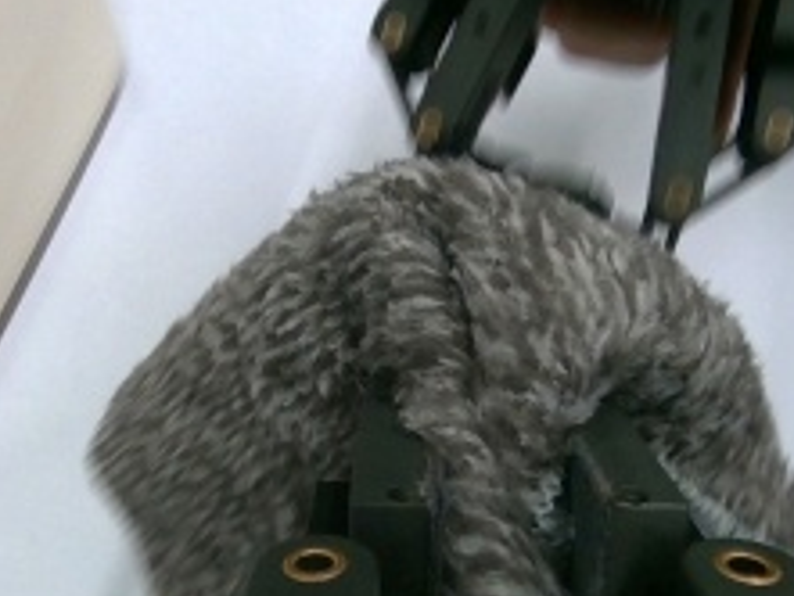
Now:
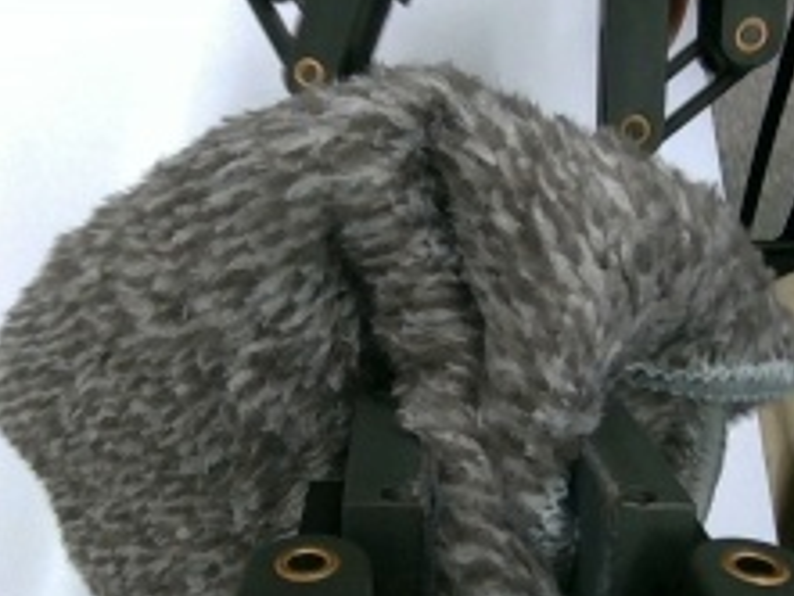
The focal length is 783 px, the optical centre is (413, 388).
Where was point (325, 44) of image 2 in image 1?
moved
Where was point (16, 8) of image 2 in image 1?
out of view
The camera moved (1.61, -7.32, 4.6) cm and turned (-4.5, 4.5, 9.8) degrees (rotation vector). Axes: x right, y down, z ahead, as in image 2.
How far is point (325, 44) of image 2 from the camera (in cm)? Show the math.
Match in image 1: it moved, so can't triangulate
Estimated depth ≈ 13.4 cm
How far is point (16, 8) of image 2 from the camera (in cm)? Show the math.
Match in image 1: out of view, so can't triangulate
Estimated depth ≈ 31.6 cm
